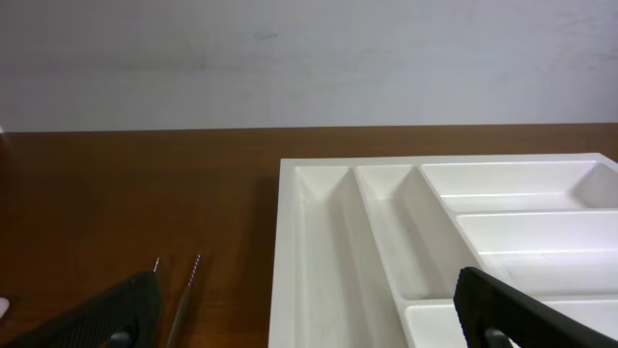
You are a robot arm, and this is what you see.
- Along the approach axis only, how far from the fingertips to the tray @ (391, 220), in centimetres?
= 24.2
- What lateral offset separates the tray @ (391, 220) from the gripper's fingertips, in centimetres? Use signs: + is right.
= 9.7
